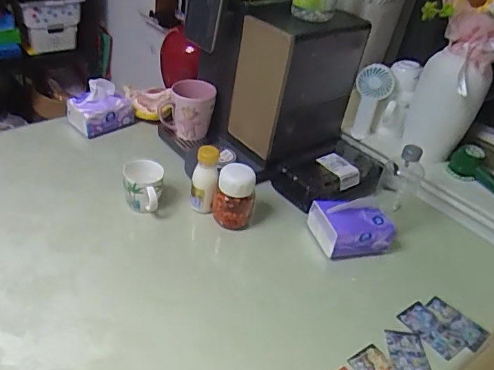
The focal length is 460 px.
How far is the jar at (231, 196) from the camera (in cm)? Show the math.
Opposite edges: (241, 163), (228, 229)
Real size ≈ 12.9 cm
Size in the image = √((241 − 228)² + (229 − 163)²) = 67 px
Depth = focal length × real size ÷ size in the image = 460 × 12.9 ÷ 67 = 88.6 cm
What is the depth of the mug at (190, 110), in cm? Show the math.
Opposite edges: (187, 79), (187, 142)
Real size ≈ 14.7 cm
Size in the image = 142 − 79 = 63 px
Depth = focal length × real size ÷ size in the image = 460 × 14.7 ÷ 63 = 107.3 cm
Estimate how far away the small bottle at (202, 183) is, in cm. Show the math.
Opposite edges: (207, 144), (201, 213)
Real size ≈ 13.4 cm
Size in the image = √((207 − 201)² + (213 − 144)²) = 69 px
Depth = focal length × real size ÷ size in the image = 460 × 13.4 ÷ 69 = 89.3 cm
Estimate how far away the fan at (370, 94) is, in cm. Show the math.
Opposite edges: (389, 67), (351, 135)
Real size ≈ 17.6 cm
Size in the image = √((389 − 351)² + (135 − 67)²) = 78 px
Depth = focal length × real size ÷ size in the image = 460 × 17.6 ÷ 78 = 103.8 cm
